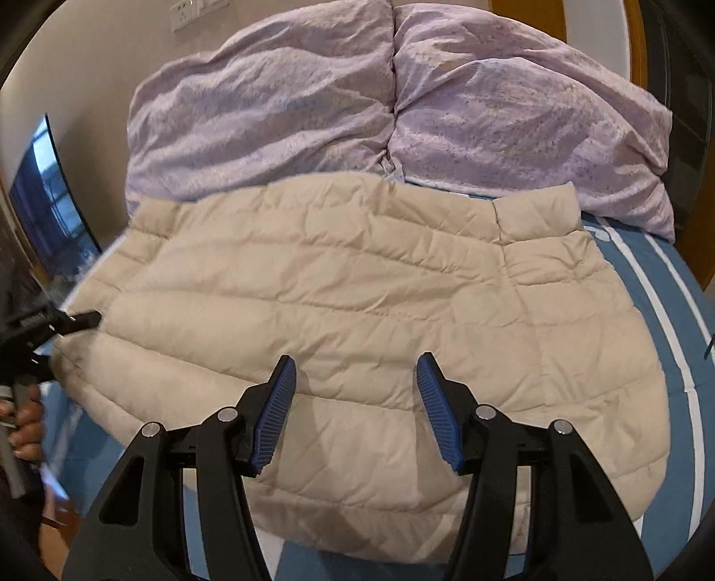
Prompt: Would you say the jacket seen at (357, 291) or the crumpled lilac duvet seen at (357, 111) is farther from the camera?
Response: the crumpled lilac duvet

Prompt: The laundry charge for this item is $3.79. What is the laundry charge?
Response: The laundry charge is $3.79.

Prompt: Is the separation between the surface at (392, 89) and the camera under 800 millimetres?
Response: yes

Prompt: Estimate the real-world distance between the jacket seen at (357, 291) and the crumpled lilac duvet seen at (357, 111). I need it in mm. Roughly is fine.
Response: Roughly 352 millimetres in a straight line.

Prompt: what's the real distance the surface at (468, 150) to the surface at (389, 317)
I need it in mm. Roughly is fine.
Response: It comes to 320 millimetres.

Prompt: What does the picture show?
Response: A puffy quilted item lies spread out on a bed in front of some bunched-up bedding, with gripper jaws in the foreground and a hand-held gripper at the left.

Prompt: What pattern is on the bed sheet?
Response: The bed sheet has white stripes on blue.

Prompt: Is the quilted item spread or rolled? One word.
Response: Spread

